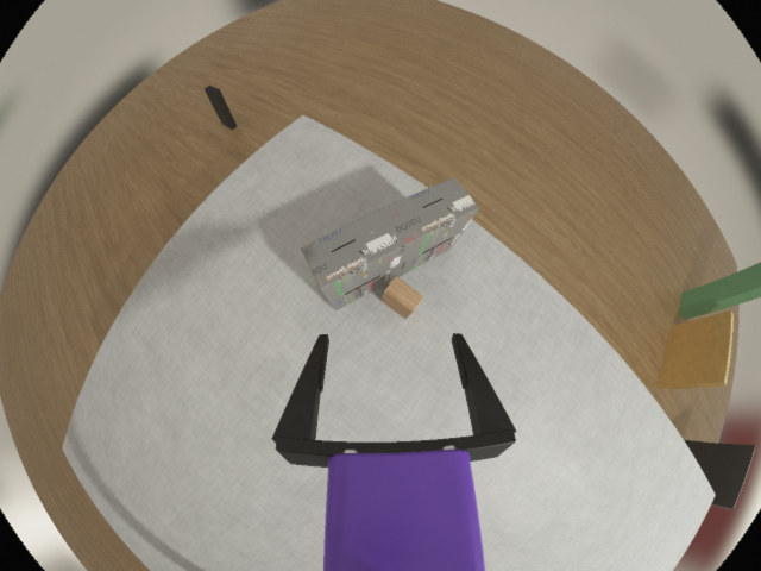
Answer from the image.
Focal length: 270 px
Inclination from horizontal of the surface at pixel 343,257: 0 degrees
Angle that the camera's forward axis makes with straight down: 15 degrees
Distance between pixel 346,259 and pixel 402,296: 87 mm
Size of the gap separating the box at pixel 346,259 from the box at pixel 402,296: 10 mm
